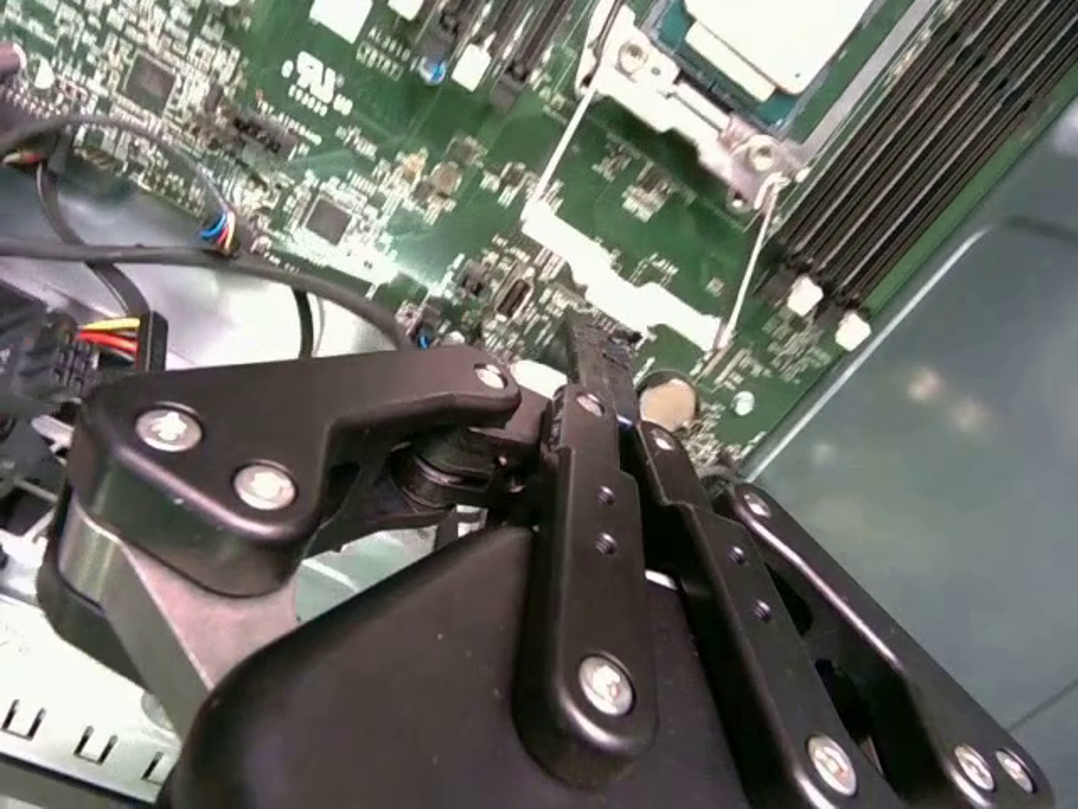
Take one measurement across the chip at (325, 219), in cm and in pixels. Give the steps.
Physical span ≈ 1.2 cm
Edges: (310, 210), (346, 232)
Apparent span = √((346 − 310)² + (232 − 210)²) = 42 px
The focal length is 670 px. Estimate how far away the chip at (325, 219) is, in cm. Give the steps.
Depth = focal length × physical span / apparent span = 670 × 1.2 / 42 = 19.1 cm
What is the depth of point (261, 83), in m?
0.184
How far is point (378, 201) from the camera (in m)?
0.199
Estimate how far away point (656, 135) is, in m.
0.192
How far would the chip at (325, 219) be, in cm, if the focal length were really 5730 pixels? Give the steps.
Depth = focal length × physical span / apparent span = 5730 × 1.2 / 42 = 163.7 cm
